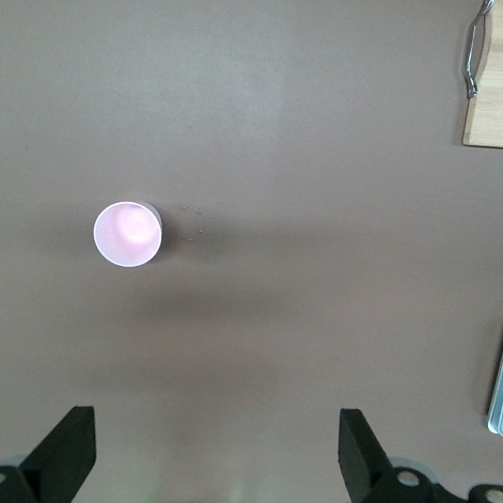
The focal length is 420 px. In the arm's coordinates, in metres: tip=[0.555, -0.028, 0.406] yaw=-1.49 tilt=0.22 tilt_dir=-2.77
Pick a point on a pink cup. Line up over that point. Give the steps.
Pink cup: pixel (127, 230)
Spot straight below the gripper: (217, 217)
Error right in the picture ~ -0.120 m
Error up in the picture ~ -0.010 m
Picture right, in the arm's axes = (cos(yaw), sin(yaw)) = (cos(-1.49), sin(-1.49)) = (0.081, -0.997)
Picture up, in the arm's axes = (-sin(yaw), cos(yaw)) = (0.997, 0.081)
Move = error right * picture right + error up * picture up = -0.120 * (0.081, -0.997) + (-0.010) * (0.997, 0.081) = (-0.020, 0.119) m
Goal = tip + move = (0.555, -0.028) + (-0.020, 0.119) = (0.535, 0.091) m
Distance to move = sqrt((-0.020)**2 + 0.119**2) = 0.121 m
Lined up to begin with (within 0.02 m)? 0.121 >= 0.02, so no
